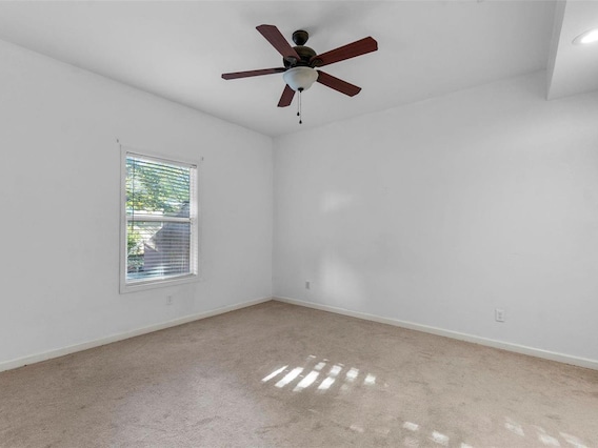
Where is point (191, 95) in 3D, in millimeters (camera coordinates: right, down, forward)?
(-1277, -1525, 3579)

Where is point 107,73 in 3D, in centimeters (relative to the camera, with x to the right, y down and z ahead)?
(-197, -155, 310)

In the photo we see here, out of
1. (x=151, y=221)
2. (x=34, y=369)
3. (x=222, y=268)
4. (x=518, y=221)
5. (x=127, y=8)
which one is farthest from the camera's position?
(x=222, y=268)

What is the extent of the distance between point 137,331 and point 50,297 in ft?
3.15

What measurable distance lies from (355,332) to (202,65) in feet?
10.8

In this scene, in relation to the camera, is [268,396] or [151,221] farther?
[151,221]

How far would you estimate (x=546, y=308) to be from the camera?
2922 mm

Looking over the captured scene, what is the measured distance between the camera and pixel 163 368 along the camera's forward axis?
8.67 feet

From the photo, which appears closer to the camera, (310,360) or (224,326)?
(310,360)

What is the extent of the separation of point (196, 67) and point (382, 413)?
131 inches

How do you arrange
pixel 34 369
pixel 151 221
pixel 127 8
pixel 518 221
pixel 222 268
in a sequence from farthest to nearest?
1. pixel 222 268
2. pixel 151 221
3. pixel 518 221
4. pixel 34 369
5. pixel 127 8

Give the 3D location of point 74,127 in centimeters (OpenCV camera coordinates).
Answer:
(-222, -95, 298)

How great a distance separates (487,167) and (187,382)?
11.6 ft

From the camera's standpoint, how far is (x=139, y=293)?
11.4 feet

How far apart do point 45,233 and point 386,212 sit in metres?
3.69

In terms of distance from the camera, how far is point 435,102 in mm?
3600

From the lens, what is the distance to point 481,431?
1.84 m

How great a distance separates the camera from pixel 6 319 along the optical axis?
8.43 feet

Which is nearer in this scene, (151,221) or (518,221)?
(518,221)

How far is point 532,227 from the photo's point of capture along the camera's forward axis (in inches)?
118

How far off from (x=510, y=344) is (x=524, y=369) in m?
0.45

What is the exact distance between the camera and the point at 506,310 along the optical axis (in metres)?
3.12

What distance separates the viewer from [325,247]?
4.56 meters
